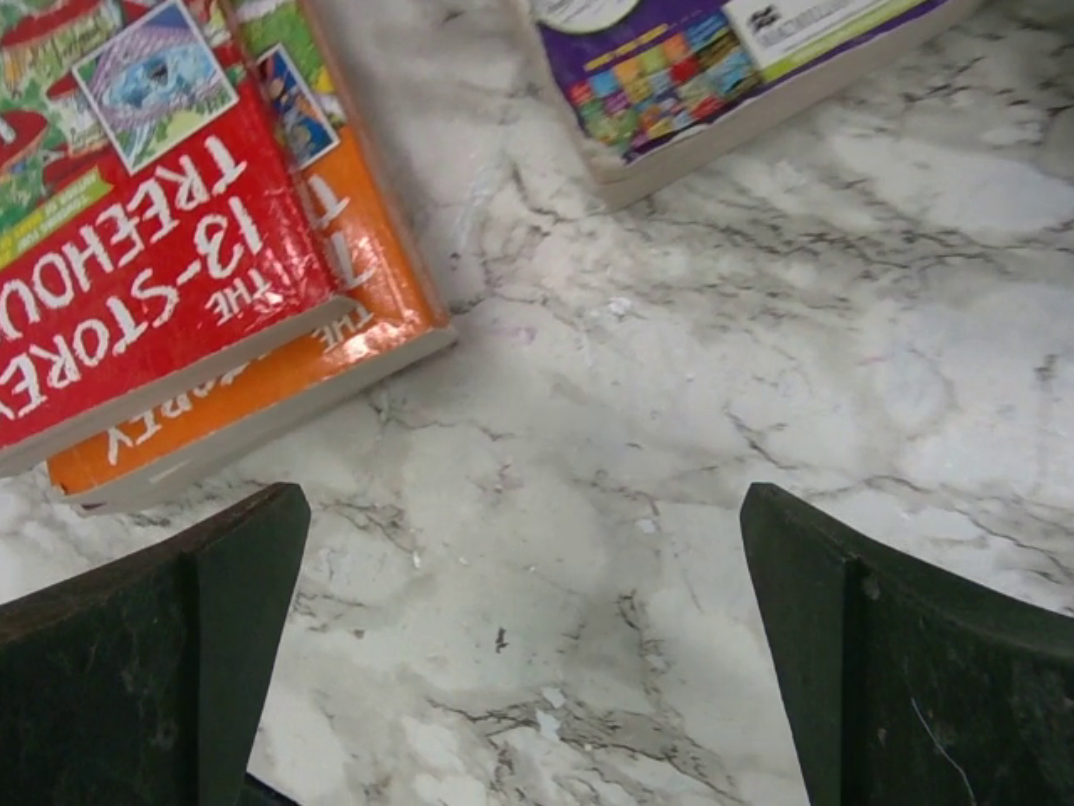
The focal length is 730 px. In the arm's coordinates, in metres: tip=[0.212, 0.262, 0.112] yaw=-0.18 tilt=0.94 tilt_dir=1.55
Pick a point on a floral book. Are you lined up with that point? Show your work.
Floral book: pixel (89, 261)
Spot straight below the gripper: (593, 475)
Error right in the image ≈ -0.134 m
Error up in the image ≈ 0.064 m
Image right, in the arm's axes = (cos(yaw), sin(yaw)) = (cos(-0.18), sin(-0.18)) = (0.984, -0.179)
Image up, in the arm's axes = (-sin(yaw), cos(yaw)) = (0.179, 0.984)
Move = error right · image right + error up · image up = -0.134 · (0.984, -0.179) + 0.064 · (0.179, 0.984) = (-0.120, 0.087) m
Target = tip + move = (0.212, 0.262) + (-0.120, 0.087) = (0.092, 0.349) m
Length of the move = √((-0.120)² + 0.087²) = 0.148 m
Lined up (within 0.02 m)? 0.148 ≥ 0.02, so no
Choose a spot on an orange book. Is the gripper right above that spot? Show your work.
Orange book: pixel (218, 420)
Spot straight below the gripper: (593, 475)
Error right in the image ≈ -0.105 m
Error up in the image ≈ 0.018 m
Image right, in the arm's axes = (cos(yaw), sin(yaw)) = (cos(-0.18), sin(-0.18)) = (0.984, -0.179)
Image up, in the arm's axes = (-sin(yaw), cos(yaw)) = (0.179, 0.984)
Move = error right · image right + error up · image up = -0.105 · (0.984, -0.179) + 0.018 · (0.179, 0.984) = (-0.100, 0.037) m
Target = tip + move = (0.212, 0.262) + (-0.100, 0.037) = (0.112, 0.299) m
Length of the move = √((-0.100)² + 0.037²) = 0.107 m
Lined up (within 0.02 m)? 0.107 ≥ 0.02, so no
